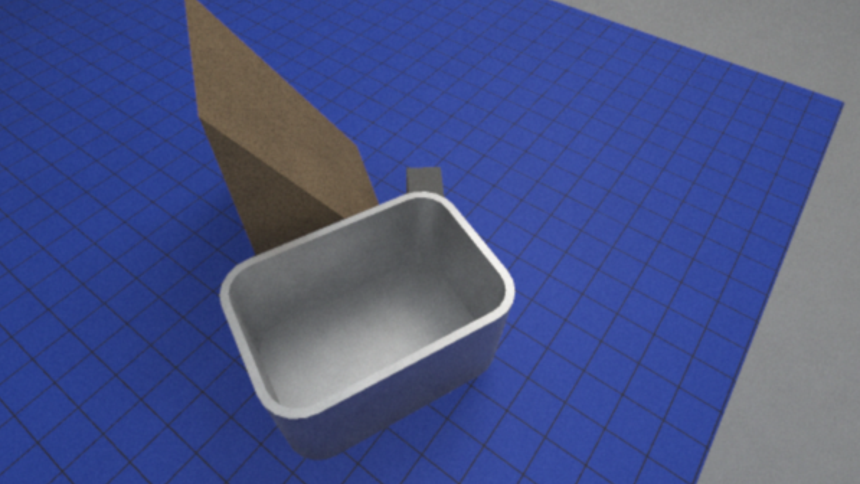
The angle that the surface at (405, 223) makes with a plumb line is 0 deg.
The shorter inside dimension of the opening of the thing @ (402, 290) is 8.2 centimeters.
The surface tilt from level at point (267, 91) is 58 deg.
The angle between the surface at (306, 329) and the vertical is 90 deg.
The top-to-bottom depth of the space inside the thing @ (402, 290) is 6.4 centimeters.
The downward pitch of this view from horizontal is 53 deg.
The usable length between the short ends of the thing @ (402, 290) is 12.3 centimeters.
